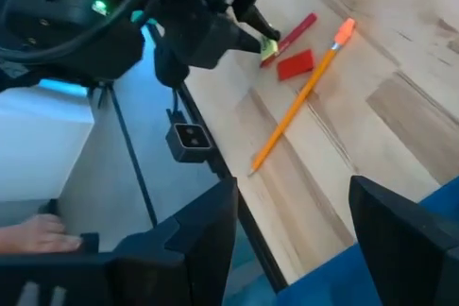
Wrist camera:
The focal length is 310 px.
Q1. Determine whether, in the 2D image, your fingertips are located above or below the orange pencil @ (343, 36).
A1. below

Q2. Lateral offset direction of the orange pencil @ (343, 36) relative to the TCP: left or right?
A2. right

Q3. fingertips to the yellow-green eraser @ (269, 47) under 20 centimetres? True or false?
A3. false

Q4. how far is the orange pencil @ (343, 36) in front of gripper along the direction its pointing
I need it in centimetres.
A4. 21.3

